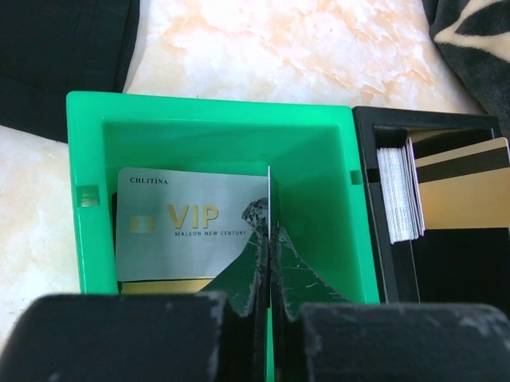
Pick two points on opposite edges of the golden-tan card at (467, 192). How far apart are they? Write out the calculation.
Physical span ~ 5.3 cm
Opposite edges: (461, 148), (473, 228)
Span in the image = sqrt((473 - 461)**2 + (228 - 148)**2) = 81 px
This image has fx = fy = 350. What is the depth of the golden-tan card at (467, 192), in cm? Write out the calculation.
Distance = focal length * physical span / span in the image = 350 * 5.3 / 81 = 22.9 cm
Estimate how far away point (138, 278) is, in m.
0.17
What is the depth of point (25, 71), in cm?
16.5
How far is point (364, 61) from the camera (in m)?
0.28
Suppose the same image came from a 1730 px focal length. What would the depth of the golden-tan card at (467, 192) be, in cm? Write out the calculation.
Distance = focal length * physical span / span in the image = 1730 * 5.3 / 81 = 113.2 cm
